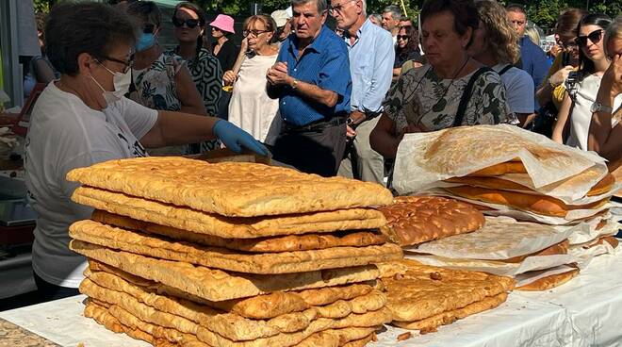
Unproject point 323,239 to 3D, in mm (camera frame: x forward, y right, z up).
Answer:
(1667, 26, -136)

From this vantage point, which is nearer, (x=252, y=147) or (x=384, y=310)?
(x=384, y=310)

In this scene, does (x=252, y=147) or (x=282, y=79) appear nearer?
(x=252, y=147)

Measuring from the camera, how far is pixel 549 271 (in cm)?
250

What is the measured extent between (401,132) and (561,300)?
1.57 metres

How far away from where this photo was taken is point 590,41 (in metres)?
5.18

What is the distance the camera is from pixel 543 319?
2.16 metres

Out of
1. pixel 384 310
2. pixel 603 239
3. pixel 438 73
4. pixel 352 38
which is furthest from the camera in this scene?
pixel 352 38

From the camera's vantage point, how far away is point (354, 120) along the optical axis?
693 centimetres

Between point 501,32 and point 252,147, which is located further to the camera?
point 501,32

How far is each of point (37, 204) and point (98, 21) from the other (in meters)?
0.69

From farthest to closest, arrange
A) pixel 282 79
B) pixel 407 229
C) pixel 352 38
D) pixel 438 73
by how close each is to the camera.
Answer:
pixel 352 38
pixel 282 79
pixel 438 73
pixel 407 229

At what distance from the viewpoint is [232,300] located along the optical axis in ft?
5.33

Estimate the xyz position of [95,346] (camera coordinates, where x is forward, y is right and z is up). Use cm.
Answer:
(186, -50, -40)

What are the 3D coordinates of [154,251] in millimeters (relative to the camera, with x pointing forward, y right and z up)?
(1733, -338, -168)

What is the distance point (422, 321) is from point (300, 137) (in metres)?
3.85

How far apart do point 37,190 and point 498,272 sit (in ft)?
5.20

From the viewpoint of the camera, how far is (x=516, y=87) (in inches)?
180

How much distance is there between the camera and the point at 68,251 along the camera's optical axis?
9.19 ft

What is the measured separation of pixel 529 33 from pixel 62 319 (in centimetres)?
633

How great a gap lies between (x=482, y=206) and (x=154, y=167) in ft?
4.29

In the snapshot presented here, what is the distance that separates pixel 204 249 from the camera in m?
1.67

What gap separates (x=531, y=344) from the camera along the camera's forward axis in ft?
6.96
